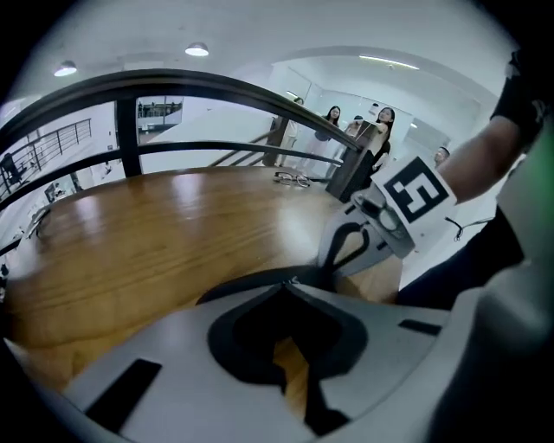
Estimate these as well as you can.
Query: Where along the depth axis is the spot at pixel [179, 141], counting from the camera? A rough figure will do.
Result: around 13 inches
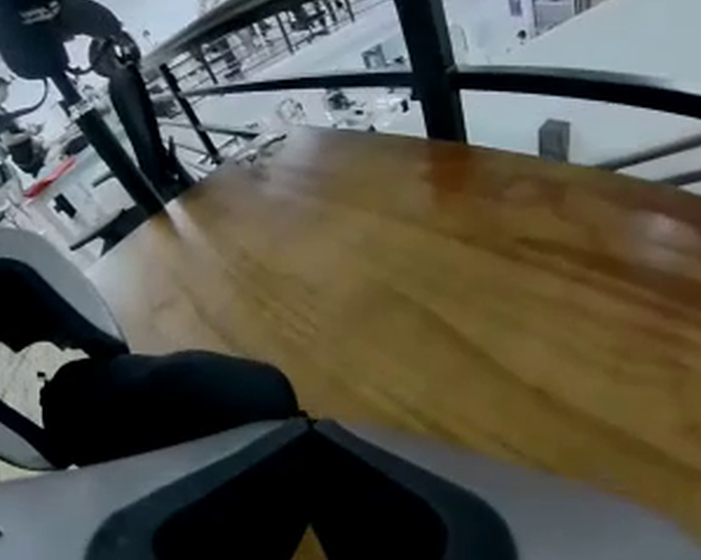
Query: Where along the depth axis is the spot at pixel [261, 233], counting from the camera? A rough figure will do.
Result: around 18 inches
